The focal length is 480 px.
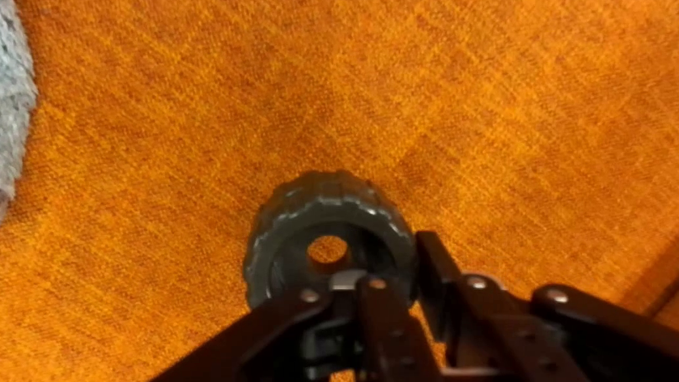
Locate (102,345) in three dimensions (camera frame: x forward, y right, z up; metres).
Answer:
(0.216, -0.111, -0.072)

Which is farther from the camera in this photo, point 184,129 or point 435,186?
point 435,186

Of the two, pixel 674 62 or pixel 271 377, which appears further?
pixel 674 62

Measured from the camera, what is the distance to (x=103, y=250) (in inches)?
8.05

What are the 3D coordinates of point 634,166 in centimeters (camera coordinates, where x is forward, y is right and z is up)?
(23.3, 13.7, 1.1)

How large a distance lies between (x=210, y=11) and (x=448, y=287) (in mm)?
135

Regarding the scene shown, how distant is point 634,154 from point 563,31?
7.0cm

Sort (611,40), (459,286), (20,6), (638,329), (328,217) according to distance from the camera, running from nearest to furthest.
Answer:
(638,329)
(459,286)
(328,217)
(20,6)
(611,40)

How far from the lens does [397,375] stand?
0.280 ft

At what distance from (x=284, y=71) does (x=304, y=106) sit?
16 millimetres

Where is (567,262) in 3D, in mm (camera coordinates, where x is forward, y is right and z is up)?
(242, 112, -36)

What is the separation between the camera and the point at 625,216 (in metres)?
0.24

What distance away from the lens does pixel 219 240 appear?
210 millimetres

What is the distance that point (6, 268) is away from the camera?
20.1 centimetres

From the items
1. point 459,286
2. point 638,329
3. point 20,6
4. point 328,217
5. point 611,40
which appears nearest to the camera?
point 638,329

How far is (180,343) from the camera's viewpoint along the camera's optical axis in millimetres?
221

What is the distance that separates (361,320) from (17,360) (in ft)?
0.63

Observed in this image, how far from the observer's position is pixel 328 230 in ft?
0.55

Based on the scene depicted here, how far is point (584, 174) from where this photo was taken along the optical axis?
0.23 metres

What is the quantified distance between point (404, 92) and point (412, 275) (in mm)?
83

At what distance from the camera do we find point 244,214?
8.21 inches

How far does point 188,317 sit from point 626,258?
0.718 ft
